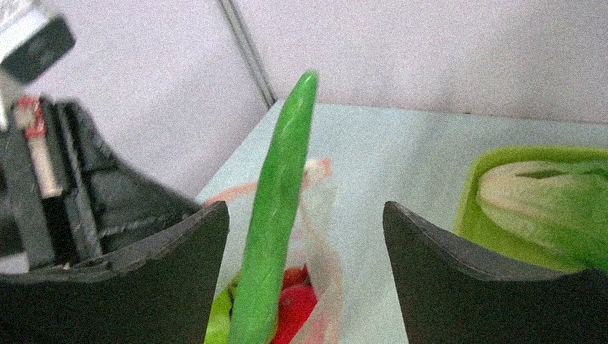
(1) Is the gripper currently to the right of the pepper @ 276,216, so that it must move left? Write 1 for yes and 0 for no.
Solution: 1
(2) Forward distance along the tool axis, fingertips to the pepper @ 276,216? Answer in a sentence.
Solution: The axial distance from the jaws to the pepper @ 276,216 is 24 millimeters.
